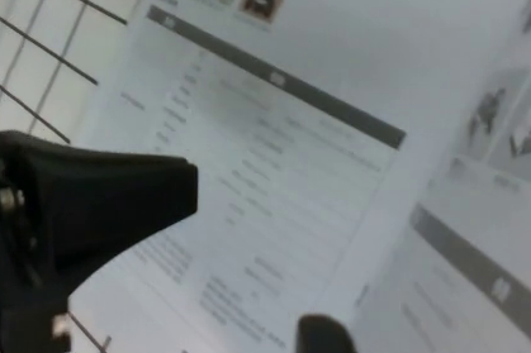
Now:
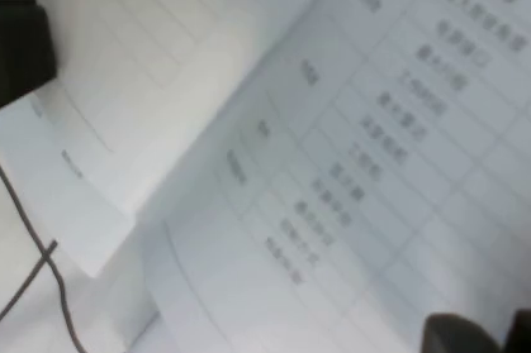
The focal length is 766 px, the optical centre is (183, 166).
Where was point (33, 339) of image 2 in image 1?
out of view
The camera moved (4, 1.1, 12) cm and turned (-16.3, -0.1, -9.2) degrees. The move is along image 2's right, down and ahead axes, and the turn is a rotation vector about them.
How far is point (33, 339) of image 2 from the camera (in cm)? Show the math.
Match in image 1: out of view, so can't triangulate
Depth by eye ~ 25.6 cm
